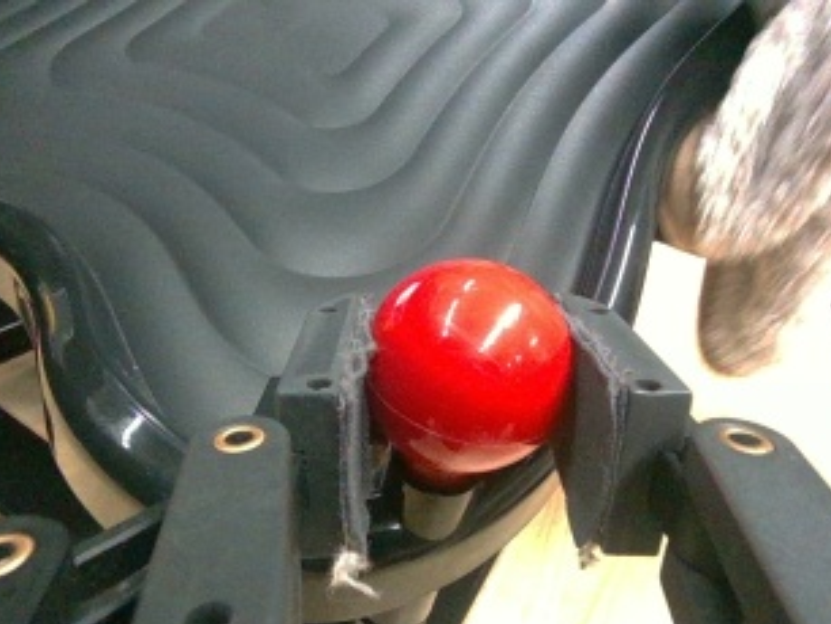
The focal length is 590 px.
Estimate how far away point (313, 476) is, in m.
0.075
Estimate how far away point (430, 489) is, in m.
0.094
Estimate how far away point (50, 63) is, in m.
0.229
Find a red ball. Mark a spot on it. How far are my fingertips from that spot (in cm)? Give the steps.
Where the fingertips would meet: pixel (456, 360), depth ≈ 11.2 cm
Red ball: pixel (471, 370), depth ≈ 8.2 cm
Forward = object depth - fingertip depth = 8.2 - 11.2 = -3.0 cm
Right of the fingertips ≈ -0.1 cm
Down from the fingertips ≈ 0.0 cm
Distance = sqrt(forward^2 + right^2 + down^2) = sqrt((-3.0)^2 + (-0.1)^2 + 0.0^2) = 3.0 cm
